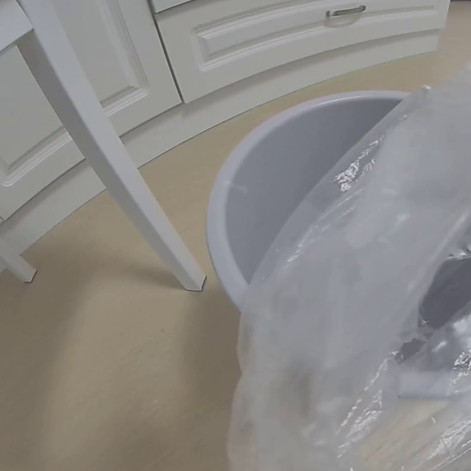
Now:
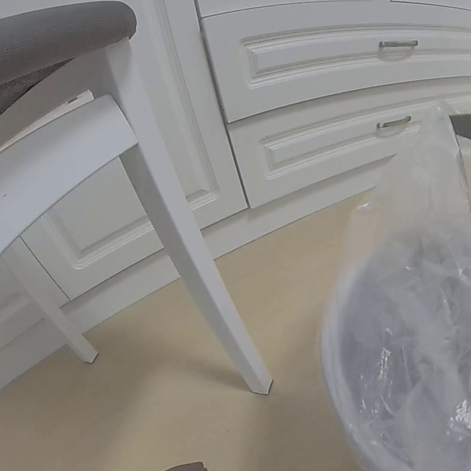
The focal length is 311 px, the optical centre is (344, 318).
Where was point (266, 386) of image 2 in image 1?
[199, 282]
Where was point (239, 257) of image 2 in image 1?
[175, 157]
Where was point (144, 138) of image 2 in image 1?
[42, 29]
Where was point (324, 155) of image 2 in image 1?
[265, 44]
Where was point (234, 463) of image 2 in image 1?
[169, 362]
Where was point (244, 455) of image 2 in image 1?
[179, 353]
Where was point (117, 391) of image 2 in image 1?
[56, 306]
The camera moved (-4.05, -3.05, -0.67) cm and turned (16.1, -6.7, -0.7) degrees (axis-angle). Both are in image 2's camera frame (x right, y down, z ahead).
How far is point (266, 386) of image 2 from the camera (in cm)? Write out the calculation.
Same point in image 1: (199, 282)
Lens distortion: too large to triangulate
Depth by eye: about 42.2 cm
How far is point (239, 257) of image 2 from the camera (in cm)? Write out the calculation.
Same point in image 1: (175, 157)
Lens distortion: too large to triangulate
Depth by eye: about 63.9 cm
